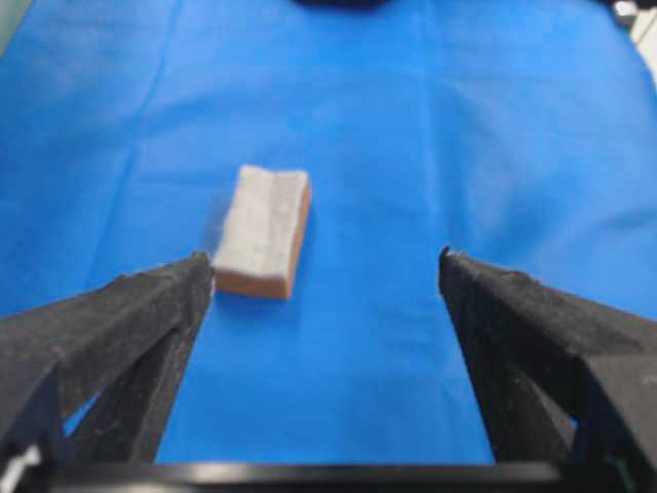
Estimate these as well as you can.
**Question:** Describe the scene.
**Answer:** A rectangular block with a pale top and orange-brown sides lies on a creased blue sheet. Two dark gripper fingers reach in from the lower left and lower right, with an open gap between them. Parts of other objects are just visible at the top edge.

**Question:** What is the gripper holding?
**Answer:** Nothing; its jaws are empty.

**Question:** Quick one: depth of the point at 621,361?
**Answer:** 9.1 centimetres

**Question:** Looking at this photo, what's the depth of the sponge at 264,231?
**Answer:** 48.0 centimetres

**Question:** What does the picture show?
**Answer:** A small block with a pale top and orange-brown sides sits on a blue covering in front of an open dark gripper.

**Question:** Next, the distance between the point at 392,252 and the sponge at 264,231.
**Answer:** 10.2 centimetres

